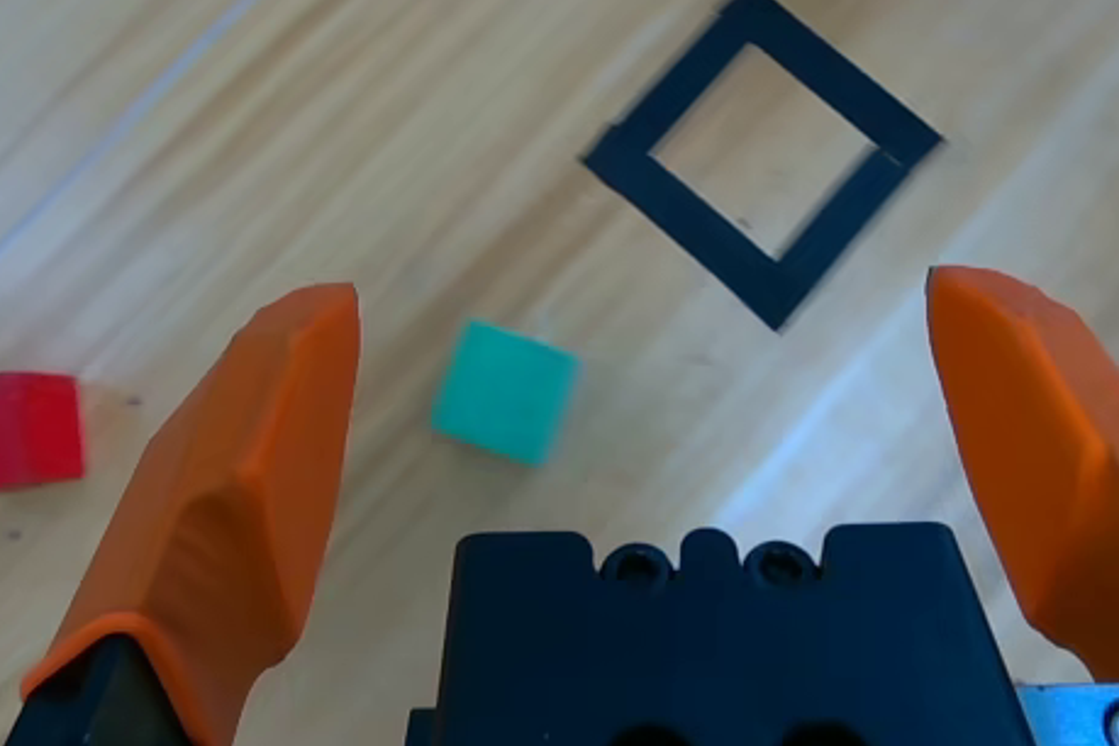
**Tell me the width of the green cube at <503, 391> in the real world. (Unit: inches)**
About 1.6 in

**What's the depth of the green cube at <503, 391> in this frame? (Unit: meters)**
About 0.325 m

